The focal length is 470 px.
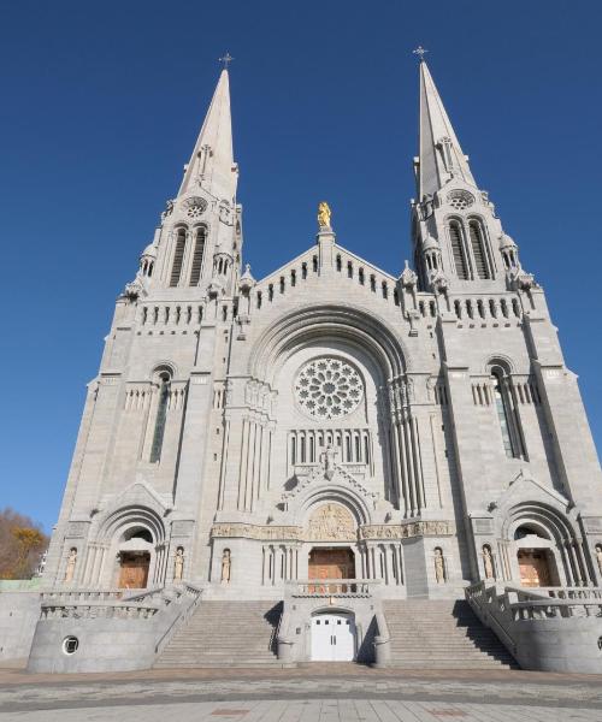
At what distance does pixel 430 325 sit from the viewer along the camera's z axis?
1131 inches

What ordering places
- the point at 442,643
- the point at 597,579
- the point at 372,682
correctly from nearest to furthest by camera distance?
the point at 372,682 < the point at 442,643 < the point at 597,579

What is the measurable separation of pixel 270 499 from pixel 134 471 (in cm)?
746

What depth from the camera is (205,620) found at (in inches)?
736

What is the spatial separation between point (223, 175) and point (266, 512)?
28206 millimetres

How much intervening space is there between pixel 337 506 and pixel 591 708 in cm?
1672

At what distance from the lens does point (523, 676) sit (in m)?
12.7

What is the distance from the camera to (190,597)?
19766 mm

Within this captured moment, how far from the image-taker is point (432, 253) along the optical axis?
1243 inches

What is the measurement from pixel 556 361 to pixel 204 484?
20.3 meters

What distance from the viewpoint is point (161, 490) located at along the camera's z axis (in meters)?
24.5

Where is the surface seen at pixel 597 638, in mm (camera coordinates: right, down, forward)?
(8758, 8189, 13852)

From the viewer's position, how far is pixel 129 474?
25.1 meters

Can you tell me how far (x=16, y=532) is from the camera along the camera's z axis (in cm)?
6962

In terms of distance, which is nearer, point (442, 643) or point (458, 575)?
point (442, 643)

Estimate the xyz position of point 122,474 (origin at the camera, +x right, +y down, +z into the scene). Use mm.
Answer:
(-9546, 6075, 25062)

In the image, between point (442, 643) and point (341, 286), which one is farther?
point (341, 286)

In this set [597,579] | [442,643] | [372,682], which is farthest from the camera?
[597,579]

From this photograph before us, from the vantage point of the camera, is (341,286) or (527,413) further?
(341,286)

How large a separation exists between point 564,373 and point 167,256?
26.3m

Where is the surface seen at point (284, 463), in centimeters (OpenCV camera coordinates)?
(-93, 586, 2673)

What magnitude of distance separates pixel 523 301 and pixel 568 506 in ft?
40.5

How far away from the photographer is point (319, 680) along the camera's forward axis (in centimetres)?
1164
